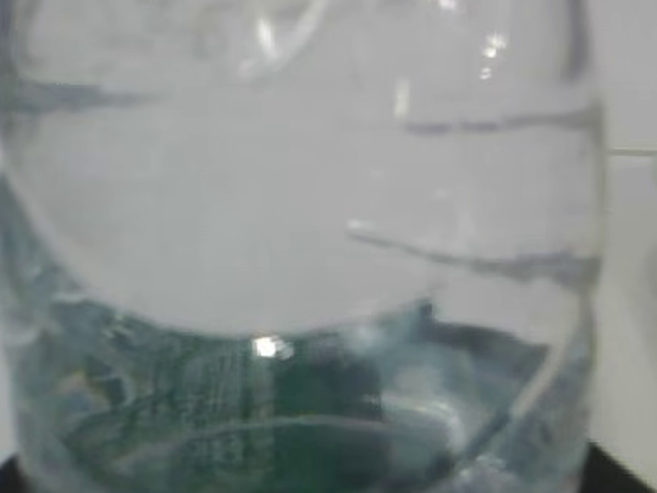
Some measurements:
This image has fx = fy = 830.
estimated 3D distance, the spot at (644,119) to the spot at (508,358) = 16 cm
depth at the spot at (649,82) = 36 cm
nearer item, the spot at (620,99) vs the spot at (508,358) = The spot at (508,358)
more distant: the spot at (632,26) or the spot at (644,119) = The spot at (632,26)
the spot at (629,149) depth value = 31 cm
